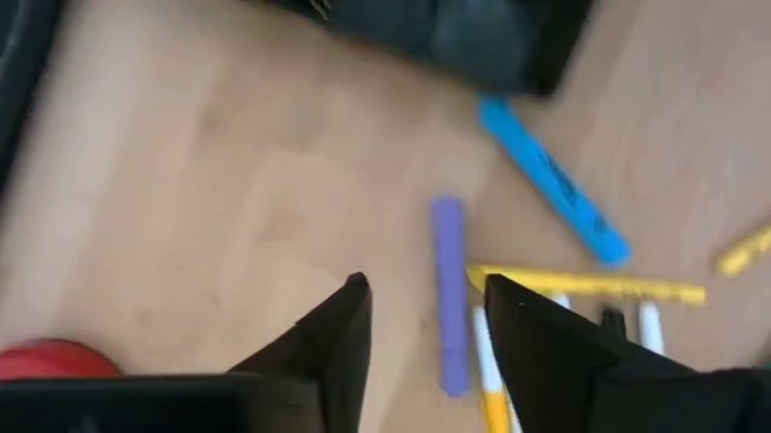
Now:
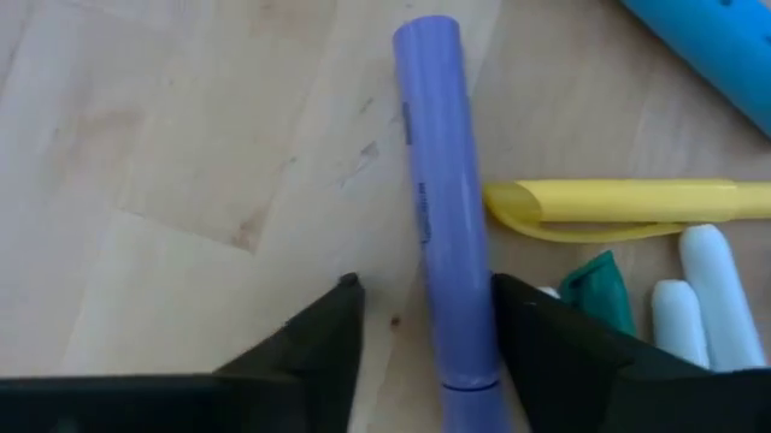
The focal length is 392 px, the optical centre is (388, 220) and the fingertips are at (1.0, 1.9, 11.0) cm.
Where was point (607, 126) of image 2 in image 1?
[525, 242]
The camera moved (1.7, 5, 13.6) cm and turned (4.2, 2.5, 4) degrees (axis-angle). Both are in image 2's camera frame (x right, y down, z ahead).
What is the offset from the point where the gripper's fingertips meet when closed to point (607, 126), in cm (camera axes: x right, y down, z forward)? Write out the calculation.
Match in image 1: (525, 242)
Lens distortion: small
Without the rotation = (525, 242) rotated by (-4.2, -2.5, -4) degrees = (509, 261)
Disparity in y = 261 − 126 = 135 px
Pixels from centre = 261 − 220 = 41 px
Depth = (focal length × move down − pixels from centre × move ahead) ÷ disparity = (392 × 5 − 41 × 13.6) ÷ 135 = (1960 − 557.6) ÷ 135 = 1402.4 ÷ 135 = 10.4 cm
Right of the camera = (x − centre x) × depth ÷ focal length = (607 − 388) × 10.4 ÷ 392 = 5.8 cm
Down from the camera = (y − centre y) × depth ÷ focal length = (126 − 220) × 10.4 ÷ 392 = -2.5 cm
From the fingertips = (right, down, depth) − fingertips = (5.8, -2.5, 10.4) − (1.0, 1.9, 11.0) = (4.8, -4.4, -0.6) cm
Is that point where the fingertips would close? no
